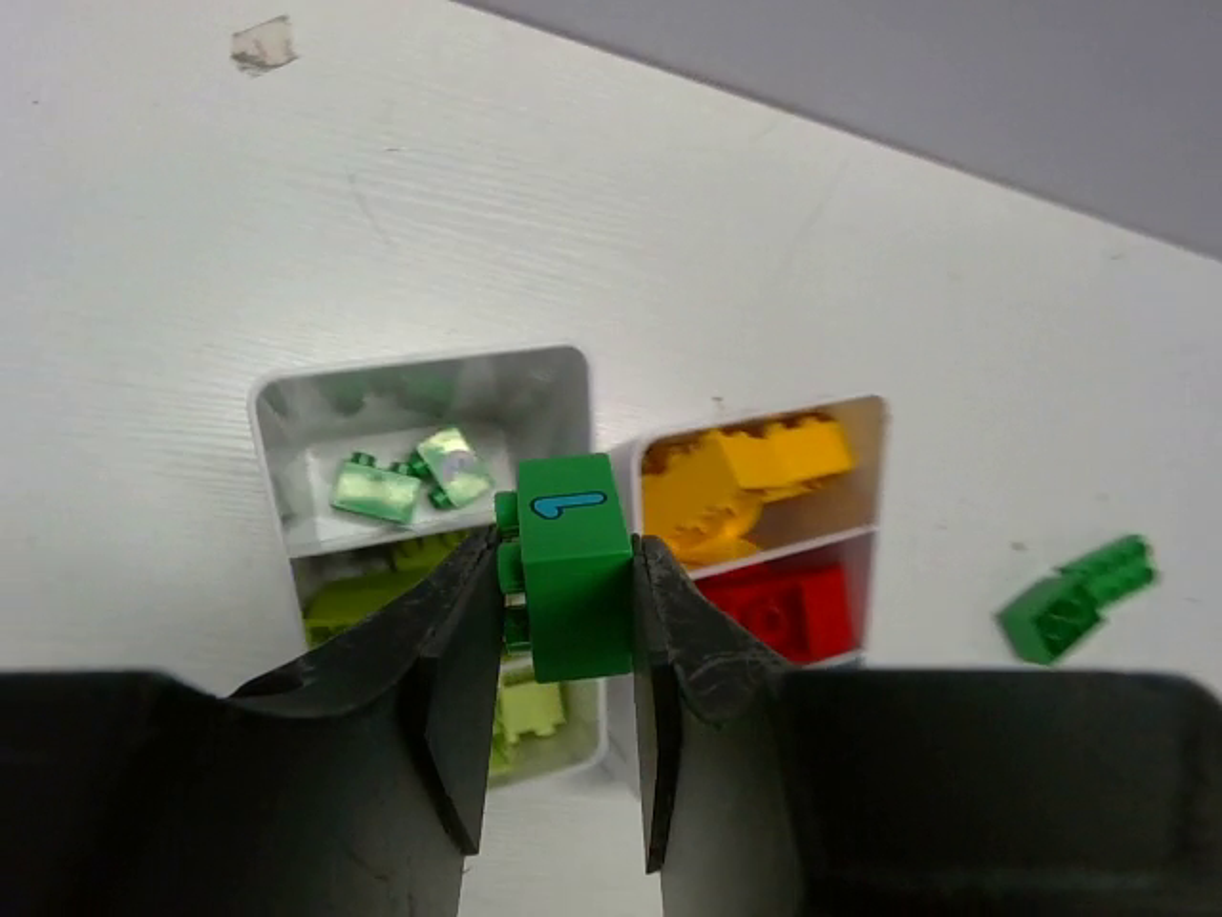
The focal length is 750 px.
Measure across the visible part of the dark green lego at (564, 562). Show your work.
Real span: about 4.3 cm
Edges: (559, 458), (571, 678)
Span in pixels = sqrt((571 - 559)^2 + (678 - 458)^2) = 220 px
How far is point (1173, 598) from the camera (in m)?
0.468
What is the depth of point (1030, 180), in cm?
45.3
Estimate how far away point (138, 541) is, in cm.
30.1
